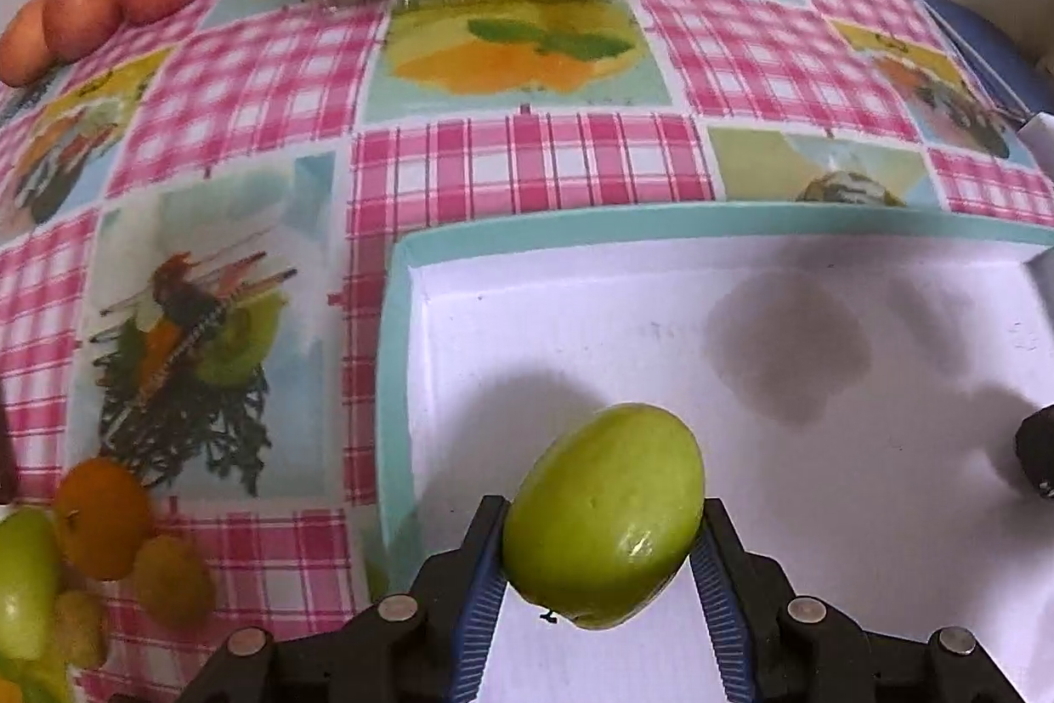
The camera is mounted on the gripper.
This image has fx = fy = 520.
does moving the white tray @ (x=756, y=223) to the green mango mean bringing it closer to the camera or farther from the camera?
closer

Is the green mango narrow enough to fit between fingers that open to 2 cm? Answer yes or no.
No

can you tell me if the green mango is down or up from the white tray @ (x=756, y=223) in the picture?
down

